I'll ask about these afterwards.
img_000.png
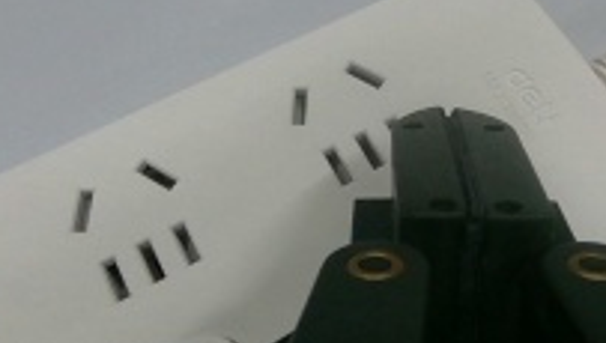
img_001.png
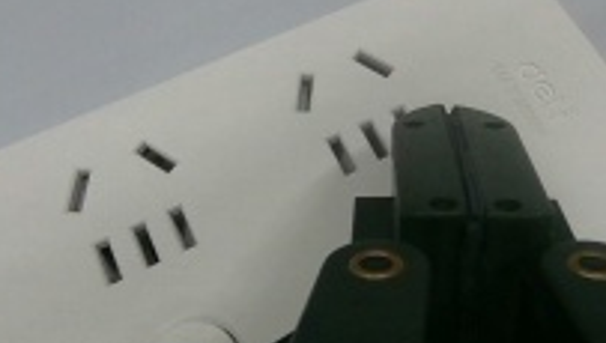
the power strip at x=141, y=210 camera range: 11.2 centimetres
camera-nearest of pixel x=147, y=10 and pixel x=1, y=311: pixel x=1, y=311
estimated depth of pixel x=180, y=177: 11.4 centimetres
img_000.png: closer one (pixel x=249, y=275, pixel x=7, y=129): pixel x=249, y=275
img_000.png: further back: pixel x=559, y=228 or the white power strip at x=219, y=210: the white power strip at x=219, y=210
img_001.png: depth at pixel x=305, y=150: 11.3 centimetres
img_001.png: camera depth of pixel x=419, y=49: 12.0 centimetres
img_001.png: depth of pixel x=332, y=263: 7.6 centimetres
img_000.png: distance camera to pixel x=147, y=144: 12.1 centimetres
